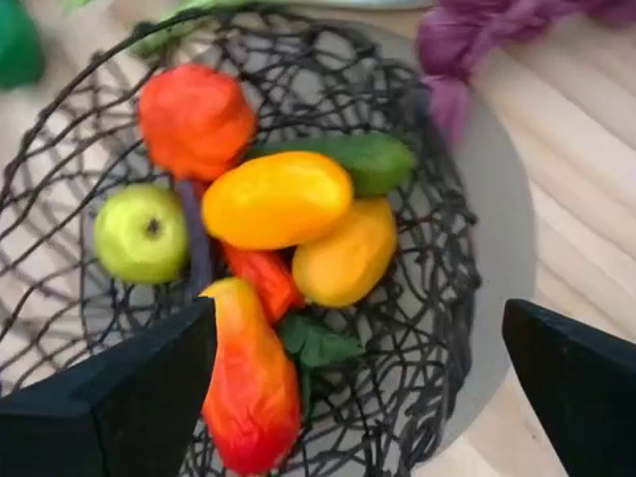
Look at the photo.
Query: If some code reports x(the green apple-like fruit at pixel (143,232)) > x(the lemon at pixel (277,199)) for this photo, which way across the image, right or left, does its x-axis run?
Result: left
Query: Taking x as the pixel column, increasing rightward, which object would argmax over x return: the lemon at pixel (277,199) or the green apple-like fruit at pixel (143,232)?
Result: the lemon
